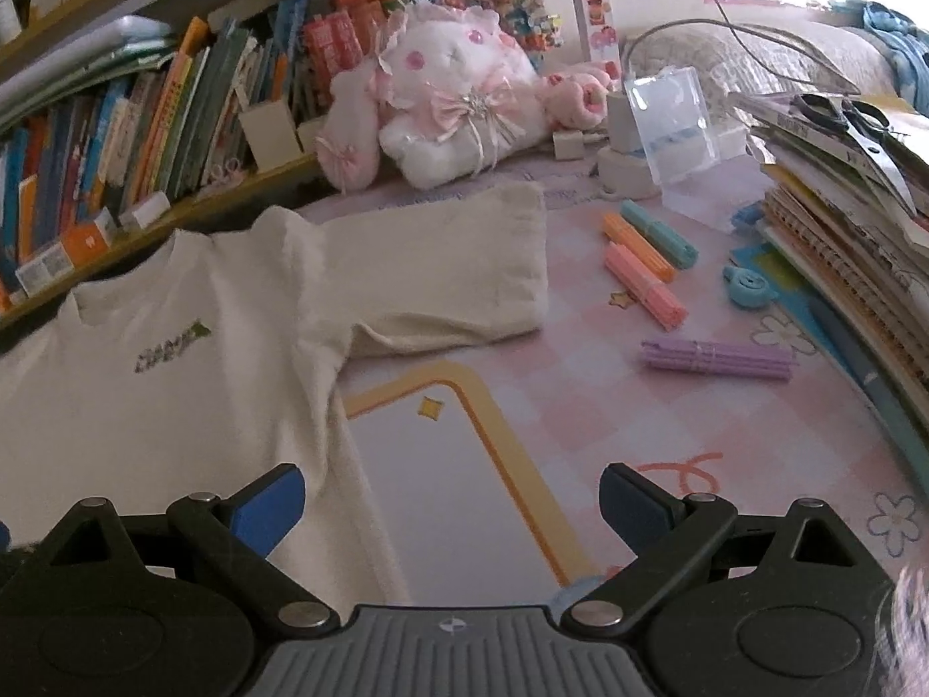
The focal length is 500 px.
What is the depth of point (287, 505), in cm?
11.1
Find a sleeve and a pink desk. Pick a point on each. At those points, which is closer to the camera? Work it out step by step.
Sleeve: at (438, 266), depth: about 33.6 cm
Pink desk: at (720, 432), depth: about 19.4 cm
Compare the depths: 19.4 < 33.6
Closer to the camera: pink desk
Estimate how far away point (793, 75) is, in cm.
59.6
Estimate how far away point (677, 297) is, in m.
0.26
